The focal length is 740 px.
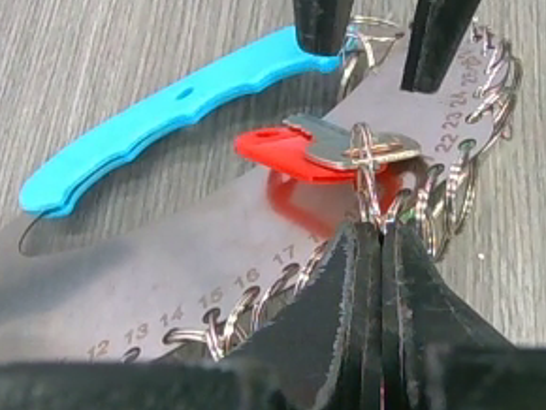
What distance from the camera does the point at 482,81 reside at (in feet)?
0.608

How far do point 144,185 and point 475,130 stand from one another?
11.9 centimetres

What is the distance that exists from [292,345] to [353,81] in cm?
17.4

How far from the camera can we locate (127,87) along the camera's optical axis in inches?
10.52

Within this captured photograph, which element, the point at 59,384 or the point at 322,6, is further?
the point at 322,6

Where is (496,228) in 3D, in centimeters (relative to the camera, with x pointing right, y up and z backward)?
(6.9, -0.8, -22.4)

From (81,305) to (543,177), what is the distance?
141 millimetres

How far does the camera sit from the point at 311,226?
17.0cm

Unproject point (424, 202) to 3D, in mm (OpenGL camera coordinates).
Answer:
(33, 1, -158)

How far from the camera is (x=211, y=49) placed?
0.877 ft

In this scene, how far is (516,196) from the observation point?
8.94 inches

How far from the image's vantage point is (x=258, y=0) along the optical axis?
0.272 m

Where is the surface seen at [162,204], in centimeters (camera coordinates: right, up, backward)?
(-3.4, 0.1, -24.8)

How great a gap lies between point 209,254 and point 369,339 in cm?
10.0

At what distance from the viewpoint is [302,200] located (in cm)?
17.6

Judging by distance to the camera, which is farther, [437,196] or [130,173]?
[130,173]

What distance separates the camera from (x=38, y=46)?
281 millimetres

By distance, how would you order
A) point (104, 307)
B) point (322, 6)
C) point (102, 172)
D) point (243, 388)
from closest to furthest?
point (243, 388)
point (322, 6)
point (104, 307)
point (102, 172)

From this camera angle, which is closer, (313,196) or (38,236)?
(313,196)

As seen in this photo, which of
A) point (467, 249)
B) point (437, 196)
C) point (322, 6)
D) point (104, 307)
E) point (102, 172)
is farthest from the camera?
point (102, 172)

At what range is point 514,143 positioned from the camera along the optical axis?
0.233m

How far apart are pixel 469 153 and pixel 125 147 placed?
0.382ft
